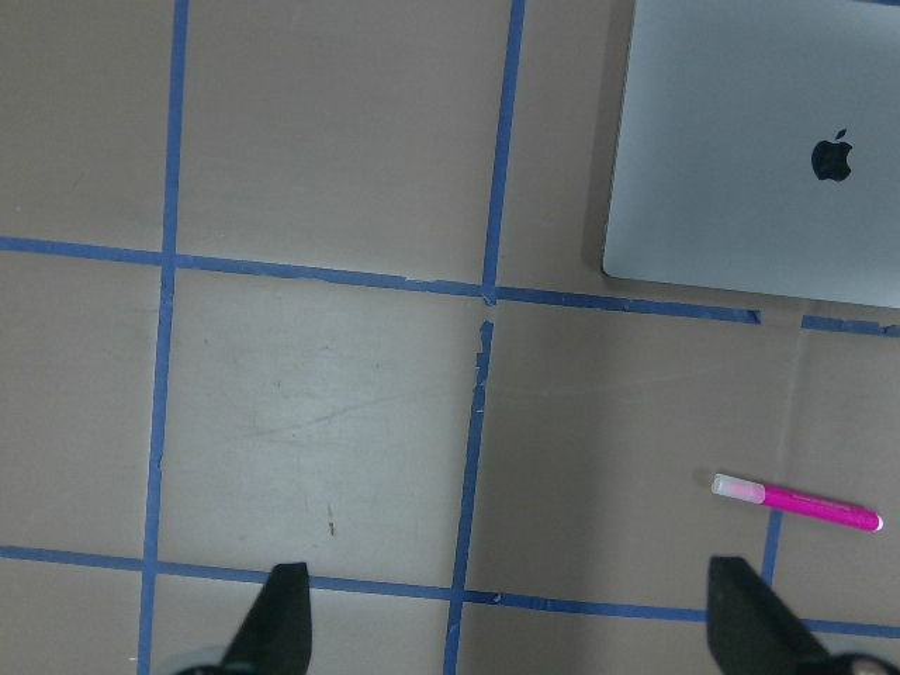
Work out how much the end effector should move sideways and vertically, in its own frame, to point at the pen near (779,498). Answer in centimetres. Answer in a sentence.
The sideways and vertical offset from the gripper's axis to the pen near (779,498) is 23.4 centimetres to the right and 10.1 centimetres down.
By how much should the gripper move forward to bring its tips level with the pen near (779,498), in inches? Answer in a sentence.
Depth-wise, along the approach, the pen near (779,498) lies in front of the fingers by 13.0 inches.
